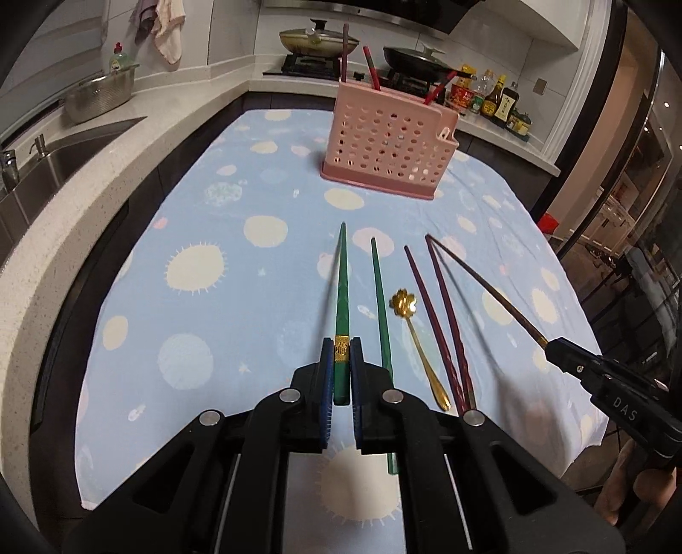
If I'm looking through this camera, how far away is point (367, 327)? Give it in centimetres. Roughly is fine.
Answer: 22
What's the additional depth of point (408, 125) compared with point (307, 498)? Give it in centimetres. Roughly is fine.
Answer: 17
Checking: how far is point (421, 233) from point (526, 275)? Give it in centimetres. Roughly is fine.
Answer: 19
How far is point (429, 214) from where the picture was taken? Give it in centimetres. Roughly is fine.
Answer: 36
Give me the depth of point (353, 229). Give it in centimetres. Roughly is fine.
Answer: 30
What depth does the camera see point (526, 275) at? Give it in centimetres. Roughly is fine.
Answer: 33
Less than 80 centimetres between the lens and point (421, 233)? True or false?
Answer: True
